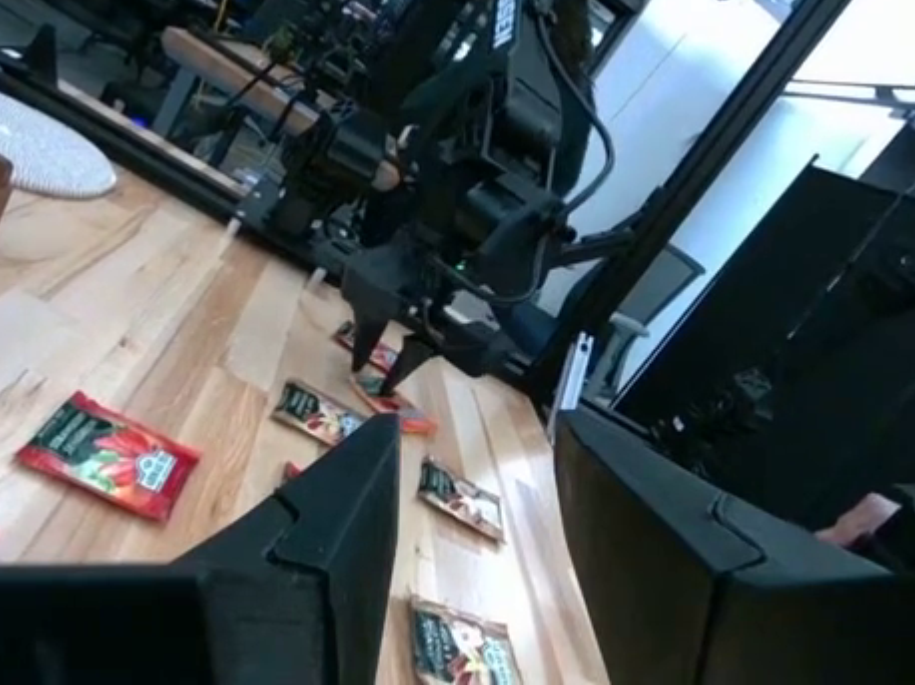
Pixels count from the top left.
Operator: Does the end effector need a leftward or rightward shift to align with the red sachet at (92, 446)? Use a full sentence.
Robot: To grasp the red sachet at (92, 446), the jaws have to slide left.
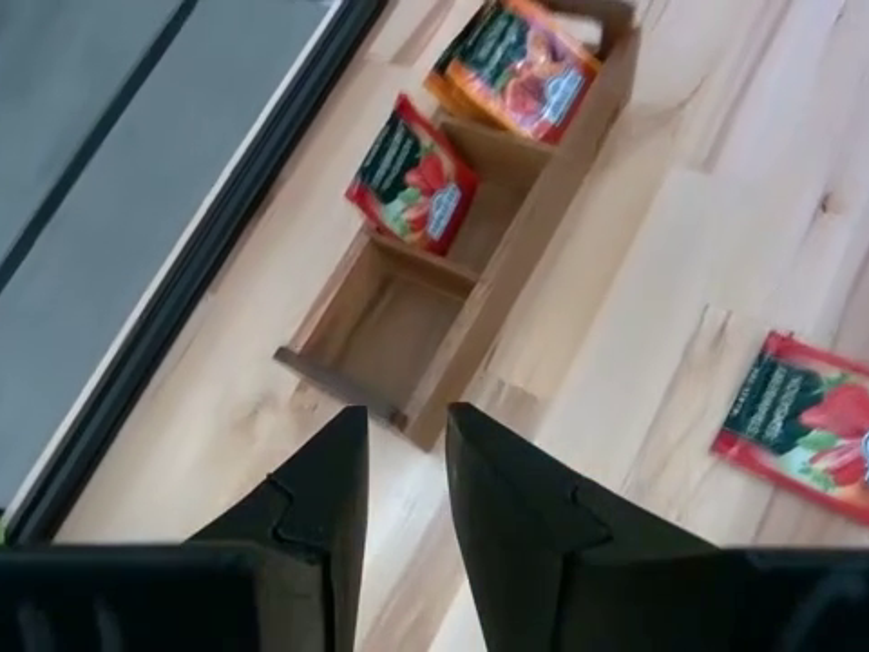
Operator: Does the end effector need a leftward or rightward shift to align with the red strawberry sachet at (826, 426)? Use a full sentence.
Robot: To grasp the red strawberry sachet at (826, 426), the jaws have to slide right.
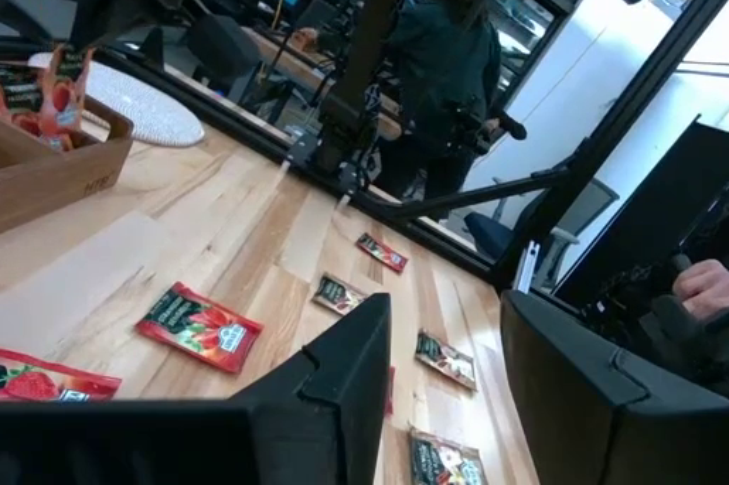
Operator: Does the end effector need a leftward or rightward shift to align with the red sachet at (186, 321)? Use a full sentence.
Robot: To grasp the red sachet at (186, 321), the jaws have to slide left.
